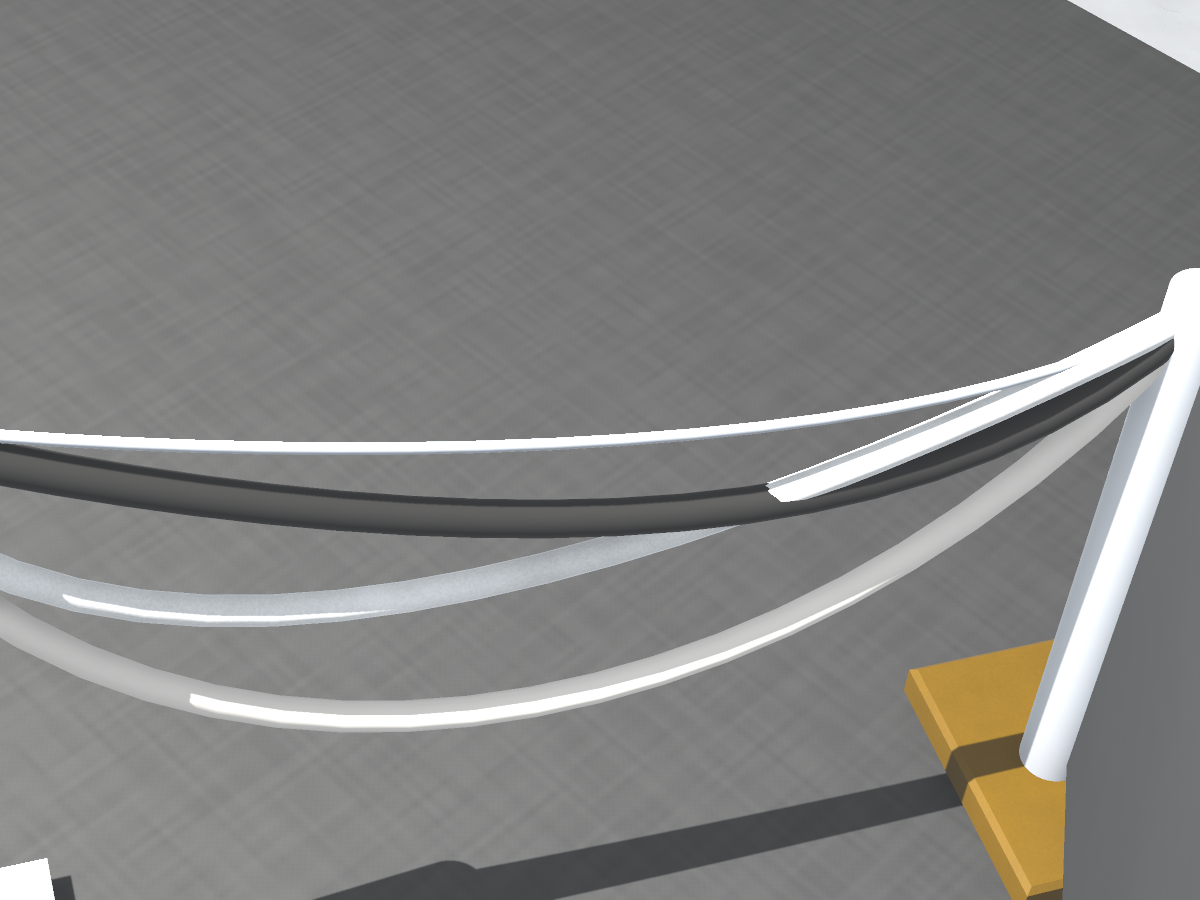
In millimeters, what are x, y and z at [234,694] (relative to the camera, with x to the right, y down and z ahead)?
(-97, 65, 611)

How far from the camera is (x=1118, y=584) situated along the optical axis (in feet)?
2.258

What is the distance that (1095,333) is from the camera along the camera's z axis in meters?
0.939

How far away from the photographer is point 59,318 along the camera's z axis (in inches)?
35.51

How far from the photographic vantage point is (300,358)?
0.895 metres

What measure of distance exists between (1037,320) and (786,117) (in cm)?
15.9

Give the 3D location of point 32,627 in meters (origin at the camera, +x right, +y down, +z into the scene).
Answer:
(-0.139, 0.044, 0.567)

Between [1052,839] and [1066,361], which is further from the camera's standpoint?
[1052,839]

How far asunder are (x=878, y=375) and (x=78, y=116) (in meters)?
0.362

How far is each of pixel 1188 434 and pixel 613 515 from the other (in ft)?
0.487

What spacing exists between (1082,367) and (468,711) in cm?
19.3

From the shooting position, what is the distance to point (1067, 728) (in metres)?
0.738

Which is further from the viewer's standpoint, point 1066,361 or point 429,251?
point 429,251

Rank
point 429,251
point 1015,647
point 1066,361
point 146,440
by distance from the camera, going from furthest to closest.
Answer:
point 429,251
point 1015,647
point 1066,361
point 146,440

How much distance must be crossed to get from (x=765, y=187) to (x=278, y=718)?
0.444 metres

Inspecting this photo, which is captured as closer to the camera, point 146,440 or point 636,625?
point 146,440

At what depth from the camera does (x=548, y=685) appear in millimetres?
654

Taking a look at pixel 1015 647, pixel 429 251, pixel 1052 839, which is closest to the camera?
pixel 1052 839

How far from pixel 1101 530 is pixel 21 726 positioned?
355 millimetres

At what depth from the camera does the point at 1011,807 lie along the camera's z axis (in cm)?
74.8

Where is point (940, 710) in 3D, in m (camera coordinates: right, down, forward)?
(0.114, 0.087, 0.775)

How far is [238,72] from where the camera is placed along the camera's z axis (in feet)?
3.353

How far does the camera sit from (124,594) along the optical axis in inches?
22.45
